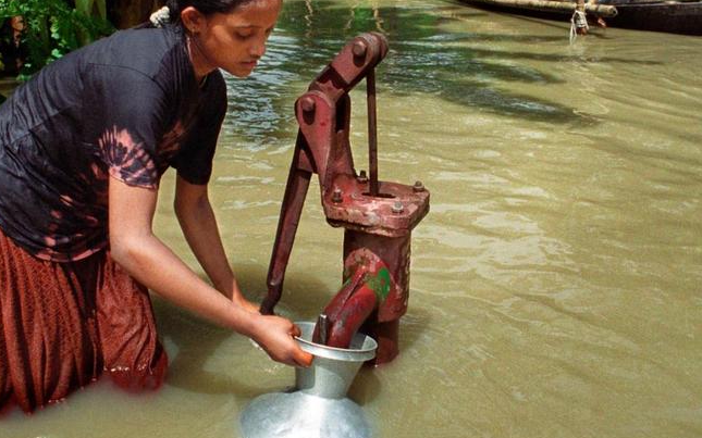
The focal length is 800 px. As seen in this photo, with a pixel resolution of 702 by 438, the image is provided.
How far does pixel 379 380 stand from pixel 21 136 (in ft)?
3.73

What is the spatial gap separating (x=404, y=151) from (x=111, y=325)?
8.27ft

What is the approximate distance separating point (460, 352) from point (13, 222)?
133 cm

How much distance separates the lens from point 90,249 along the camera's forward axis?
1.96 meters

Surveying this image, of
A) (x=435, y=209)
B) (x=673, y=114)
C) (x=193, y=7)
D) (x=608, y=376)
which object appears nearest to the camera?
(x=193, y=7)

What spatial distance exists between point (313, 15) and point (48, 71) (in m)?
7.44

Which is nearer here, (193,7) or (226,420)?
(193,7)

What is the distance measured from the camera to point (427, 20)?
922cm

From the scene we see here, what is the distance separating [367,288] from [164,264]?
1.70 ft

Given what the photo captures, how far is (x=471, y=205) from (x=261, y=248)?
40.7 inches

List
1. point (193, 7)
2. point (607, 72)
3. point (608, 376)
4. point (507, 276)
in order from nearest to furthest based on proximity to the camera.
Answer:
point (193, 7) → point (608, 376) → point (507, 276) → point (607, 72)

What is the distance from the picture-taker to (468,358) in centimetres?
242

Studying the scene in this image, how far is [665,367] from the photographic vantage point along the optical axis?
2.40 meters

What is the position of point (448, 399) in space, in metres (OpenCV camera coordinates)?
(0.27, 0.49, 2.21)

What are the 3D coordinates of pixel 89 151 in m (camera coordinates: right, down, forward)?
(-0.58, -0.15, 1.77)

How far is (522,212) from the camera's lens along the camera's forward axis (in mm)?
3578

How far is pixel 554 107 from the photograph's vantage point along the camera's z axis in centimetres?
541

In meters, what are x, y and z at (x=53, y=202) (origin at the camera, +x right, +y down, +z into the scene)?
(-0.69, -0.04, 1.84)

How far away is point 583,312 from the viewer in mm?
2725

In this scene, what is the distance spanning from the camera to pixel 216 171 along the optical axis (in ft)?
13.0

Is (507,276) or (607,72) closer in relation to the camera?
(507,276)

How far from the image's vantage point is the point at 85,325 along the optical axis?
6.63 ft
